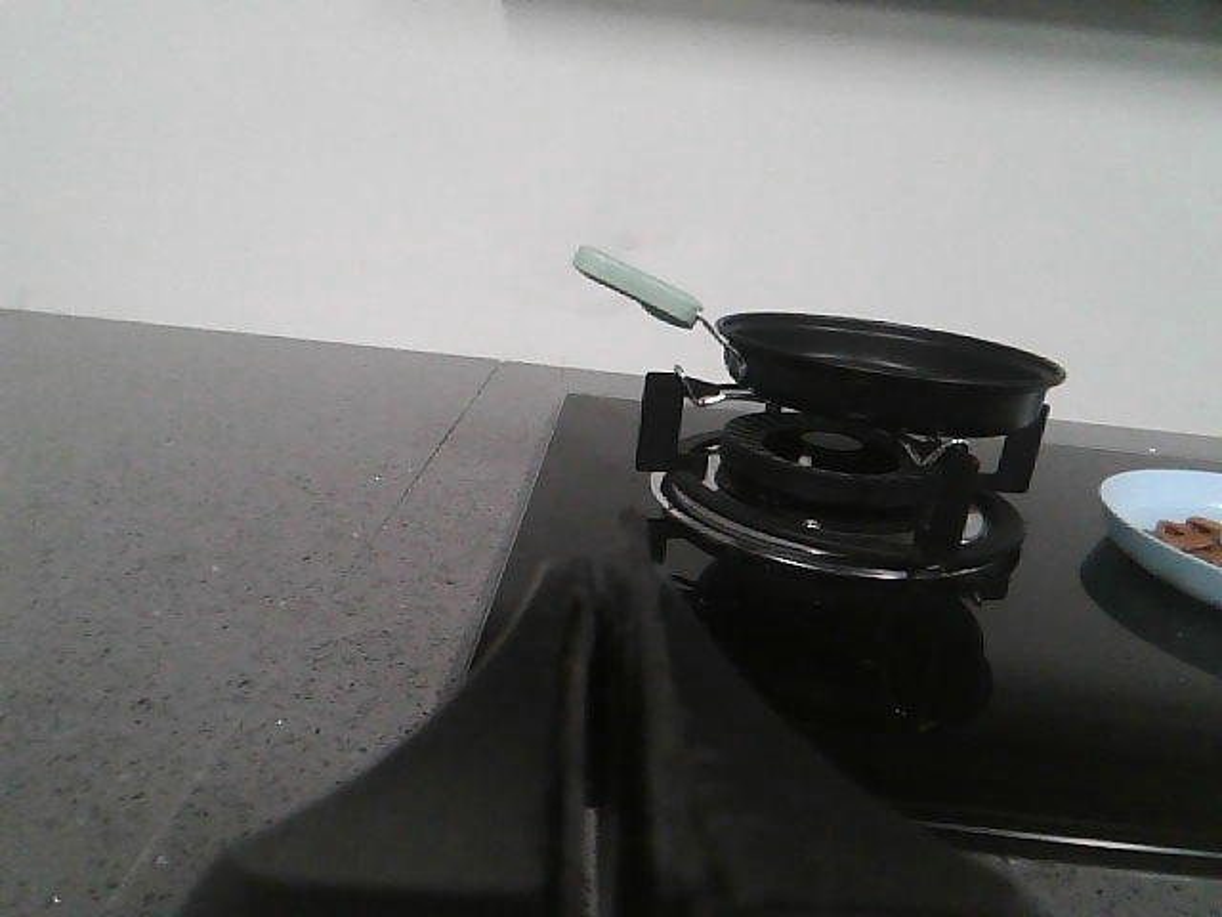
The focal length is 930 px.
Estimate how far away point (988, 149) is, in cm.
68.6
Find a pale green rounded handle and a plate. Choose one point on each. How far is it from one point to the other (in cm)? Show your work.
Pale green rounded handle: pixel (663, 300), depth ≈ 37.8 cm
Plate: pixel (1138, 497), depth ≈ 50.7 cm
Difference across the image ≈ 27.7 cm
Depth difference = 50.7 - 37.8 = 12.9 cm
Total distance = sqrt(difference across the image^2 + depth difference^2) = sqrt(27.7^2 + 12.9^2) = 30.6 cm
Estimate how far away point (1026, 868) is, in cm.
24.4
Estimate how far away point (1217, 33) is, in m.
0.658
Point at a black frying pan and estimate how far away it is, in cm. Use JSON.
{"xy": [881, 373], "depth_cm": 38.0}
